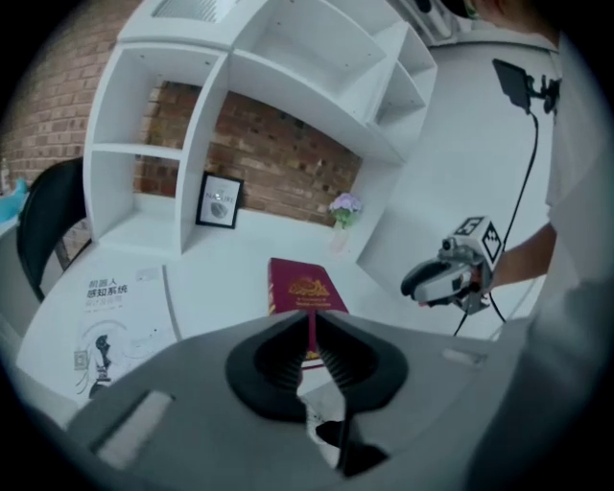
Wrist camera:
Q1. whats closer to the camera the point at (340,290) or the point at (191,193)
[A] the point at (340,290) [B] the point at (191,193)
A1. B

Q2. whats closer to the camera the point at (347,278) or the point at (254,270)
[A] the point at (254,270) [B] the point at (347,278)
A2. A

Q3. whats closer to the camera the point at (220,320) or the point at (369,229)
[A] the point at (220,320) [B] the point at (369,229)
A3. A

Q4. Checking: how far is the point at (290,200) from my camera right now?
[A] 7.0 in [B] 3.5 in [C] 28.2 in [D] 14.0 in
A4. C

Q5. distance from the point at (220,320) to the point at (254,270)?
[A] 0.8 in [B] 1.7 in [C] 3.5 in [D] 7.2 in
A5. D

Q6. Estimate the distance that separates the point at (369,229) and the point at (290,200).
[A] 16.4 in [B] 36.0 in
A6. A

